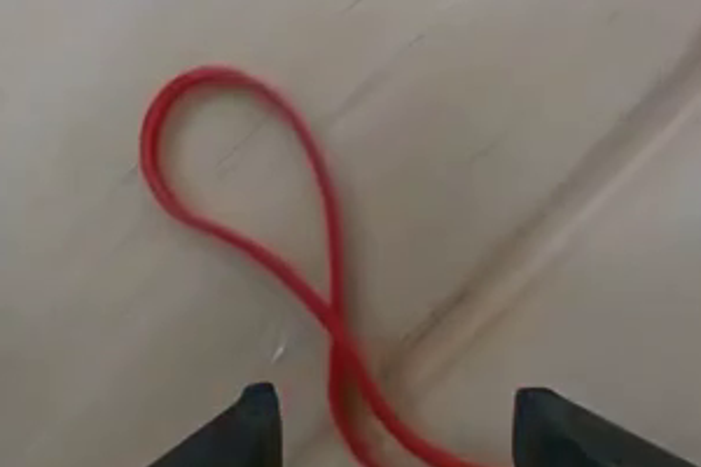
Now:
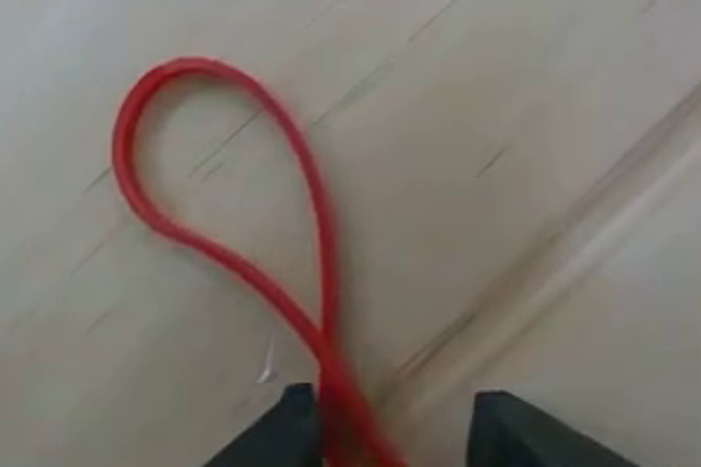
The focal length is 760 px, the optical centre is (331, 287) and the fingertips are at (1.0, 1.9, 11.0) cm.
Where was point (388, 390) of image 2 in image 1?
[392, 361]
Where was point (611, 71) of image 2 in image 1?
[578, 75]
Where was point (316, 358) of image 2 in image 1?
[328, 333]
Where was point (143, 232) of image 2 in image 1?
[168, 222]
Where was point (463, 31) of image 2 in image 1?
[450, 42]
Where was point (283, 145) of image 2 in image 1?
[294, 144]
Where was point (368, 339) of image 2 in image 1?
[373, 315]
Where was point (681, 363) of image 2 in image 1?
[651, 327]
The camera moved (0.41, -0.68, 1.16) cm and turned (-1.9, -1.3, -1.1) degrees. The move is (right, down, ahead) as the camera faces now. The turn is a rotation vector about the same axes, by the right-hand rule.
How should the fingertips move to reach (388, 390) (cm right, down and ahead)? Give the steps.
Match in image 1: (392, 361)
Lens distortion: small
Without the rotation = (392, 361) rotated by (1.9, 1.3, 1.1) degrees = (408, 337)
Shift in y = 337 - 390 = -53 px
Pixels from centre = 337 - 287 = 50 px
Depth = (focal length · move down - pixels from centre · move ahead) / shift = (760 · (-0.68) - 50 · 1.16) / (-53) = (-516.8 - 58) / (-53) = -574.8 / (-53) = 10.8 cm
Right of the camera = (x - centre x) · depth / focal length = (388 - 331) · 10.8 / 760 = 0.8 cm
Down from the camera = (y - centre y) · depth / focal length = (390 - 287) · 10.8 / 760 = 1.5 cm
From the fingertips = (right, down, depth) - fingertips = (0.8, 1.5, 10.8) - (1.0, 1.9, 11.0) = (-0.2, -0.4, -0.2) cm
Between the fingers? yes
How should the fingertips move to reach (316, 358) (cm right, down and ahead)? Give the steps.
Match in image 1: (328, 333)
Lens distortion: small
Without the rotation = (328, 333) rotated by (1.9, 1.3, 1.1) degrees = (345, 308)
Shift in y = 308 - 358 = -50 px
Pixels from centre = 308 - 287 = 21 px
Depth = (focal length · move down - pixels from centre · move ahead) / shift = (760 · (-0.68) - 21 · 1.16) / (-50) = (-516.8 - 24.36) / (-50) = -541.16 / (-50) = 10.8 cm
Right of the camera = (x - centre x) · depth / focal length = (316 - 331) · 10.8 / 760 = -0.2 cm
Down from the camera = (y - centre y) · depth / focal length = (358 - 287) · 10.8 / 760 = 1.0 cm
From the fingertips = (right, down, depth) - fingertips = (-0.2, 1.0, 10.8) - (1.0, 1.9, 11.0) = (-1.2, -0.9, -0.2) cm
Between the fingers? yes
